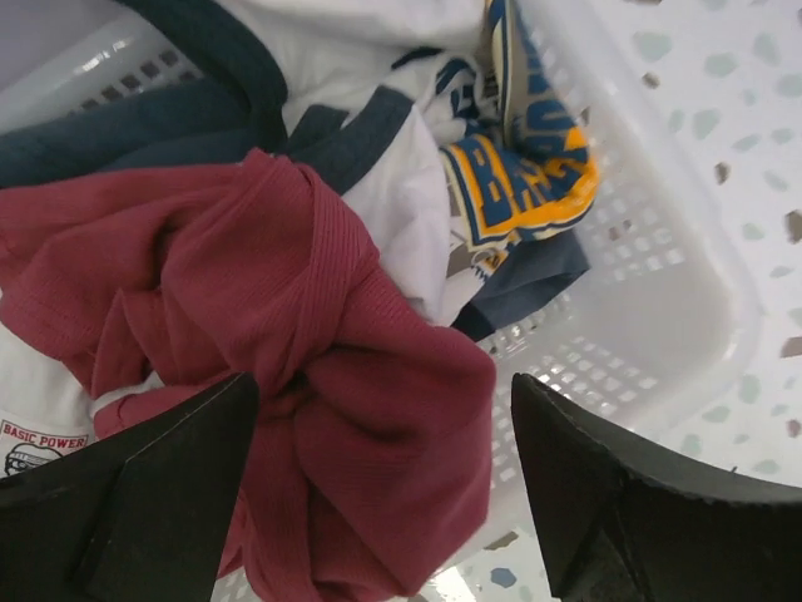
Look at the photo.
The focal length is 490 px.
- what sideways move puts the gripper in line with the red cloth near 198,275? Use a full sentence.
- Compared with the fingertips, the red cloth near 198,275 sits off to the side by 0.057 m left.
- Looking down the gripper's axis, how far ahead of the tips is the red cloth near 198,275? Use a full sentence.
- To be level with the red cloth near 198,275, the gripper must still advance 0.027 m.
